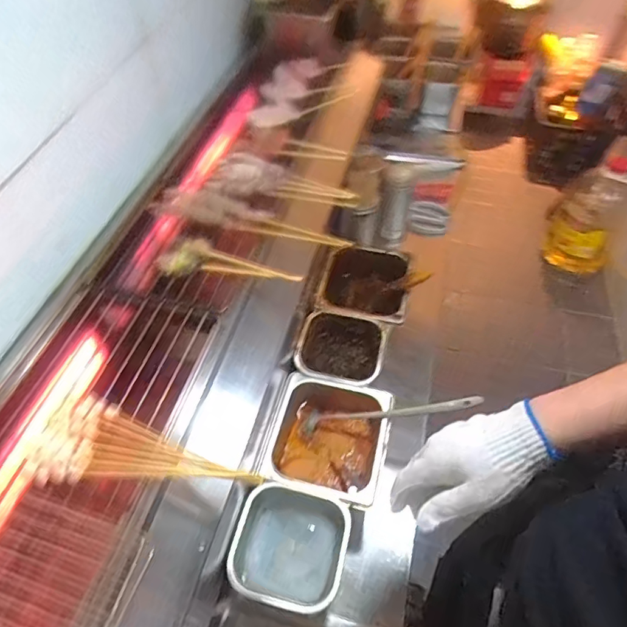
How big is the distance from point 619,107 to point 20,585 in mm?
2501

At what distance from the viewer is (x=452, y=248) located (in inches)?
70.30

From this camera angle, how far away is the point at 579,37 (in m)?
2.087

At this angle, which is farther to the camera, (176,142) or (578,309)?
(578,309)

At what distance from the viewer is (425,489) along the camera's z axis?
0.451m

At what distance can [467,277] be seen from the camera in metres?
1.761

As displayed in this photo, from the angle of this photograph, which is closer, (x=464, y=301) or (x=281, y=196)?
(x=281, y=196)

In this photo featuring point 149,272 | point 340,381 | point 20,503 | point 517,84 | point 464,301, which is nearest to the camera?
point 20,503

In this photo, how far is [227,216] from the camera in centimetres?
71.6

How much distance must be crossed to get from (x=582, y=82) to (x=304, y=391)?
6.769 feet

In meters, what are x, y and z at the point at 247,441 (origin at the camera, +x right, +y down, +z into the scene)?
(-0.088, 0.171, 0.646)

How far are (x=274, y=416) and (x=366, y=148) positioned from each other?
2.503ft

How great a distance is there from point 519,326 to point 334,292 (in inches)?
40.73

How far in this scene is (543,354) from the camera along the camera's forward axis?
1747 millimetres

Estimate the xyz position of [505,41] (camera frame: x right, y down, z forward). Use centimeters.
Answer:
(80.4, -113.8, 202.7)

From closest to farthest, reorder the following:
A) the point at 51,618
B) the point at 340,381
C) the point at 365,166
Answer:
the point at 51,618 < the point at 340,381 < the point at 365,166

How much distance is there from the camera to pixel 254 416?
2.190 feet

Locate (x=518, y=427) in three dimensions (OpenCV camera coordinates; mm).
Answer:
(185, 103, 437)

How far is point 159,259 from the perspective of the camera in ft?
2.240

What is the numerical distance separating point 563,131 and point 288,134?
174.5cm

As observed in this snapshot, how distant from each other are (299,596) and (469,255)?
1.466 meters

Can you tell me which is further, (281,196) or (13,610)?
(281,196)

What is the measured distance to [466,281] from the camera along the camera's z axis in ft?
5.775
